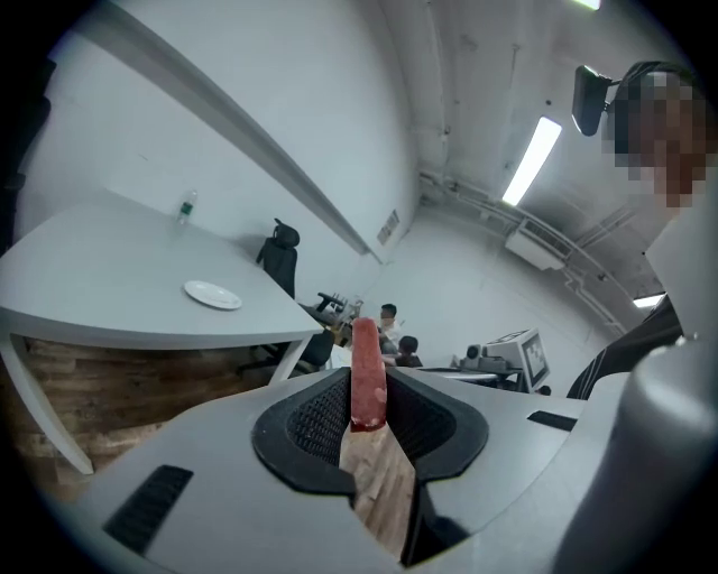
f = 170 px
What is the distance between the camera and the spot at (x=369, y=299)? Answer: 3.16 metres
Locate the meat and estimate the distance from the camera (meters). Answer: (x=367, y=369), 0.10 metres
